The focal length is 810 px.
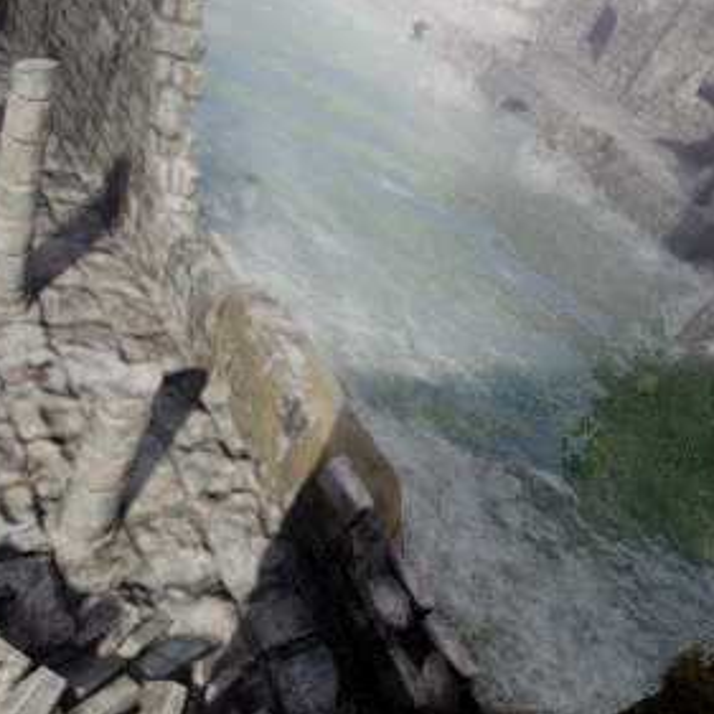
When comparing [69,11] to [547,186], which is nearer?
[69,11]

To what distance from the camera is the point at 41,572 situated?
24.7 feet

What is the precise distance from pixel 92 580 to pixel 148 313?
176 inches

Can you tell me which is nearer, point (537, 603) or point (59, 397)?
point (59, 397)

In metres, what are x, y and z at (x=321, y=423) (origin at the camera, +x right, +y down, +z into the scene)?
(-0.45, 0.72, 8.99)

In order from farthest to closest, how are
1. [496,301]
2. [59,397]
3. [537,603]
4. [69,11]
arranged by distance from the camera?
[496,301] → [537,603] → [69,11] → [59,397]

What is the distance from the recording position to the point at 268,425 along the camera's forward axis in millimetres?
9579

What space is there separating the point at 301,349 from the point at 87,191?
5528mm

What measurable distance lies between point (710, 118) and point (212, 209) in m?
24.7

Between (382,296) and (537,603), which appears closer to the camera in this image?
(537,603)

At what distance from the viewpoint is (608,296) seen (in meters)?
27.2

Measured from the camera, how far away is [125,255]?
1199cm

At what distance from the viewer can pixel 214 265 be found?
35.0 feet

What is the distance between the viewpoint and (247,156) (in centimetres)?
2485

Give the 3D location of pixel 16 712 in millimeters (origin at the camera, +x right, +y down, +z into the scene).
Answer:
(-2471, 2581, 5543)

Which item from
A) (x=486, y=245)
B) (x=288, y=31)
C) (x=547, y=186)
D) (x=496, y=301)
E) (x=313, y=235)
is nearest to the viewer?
(x=313, y=235)

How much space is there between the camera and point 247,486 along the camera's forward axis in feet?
31.4

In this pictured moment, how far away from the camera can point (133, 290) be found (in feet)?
37.4

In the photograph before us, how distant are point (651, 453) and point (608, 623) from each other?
667 centimetres

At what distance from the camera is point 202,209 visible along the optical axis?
20.5 meters

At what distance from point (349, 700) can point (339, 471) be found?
87.8 inches

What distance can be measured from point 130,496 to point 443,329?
13.8 metres

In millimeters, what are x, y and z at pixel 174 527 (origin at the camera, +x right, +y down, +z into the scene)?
(-2025, 1856, 8645)
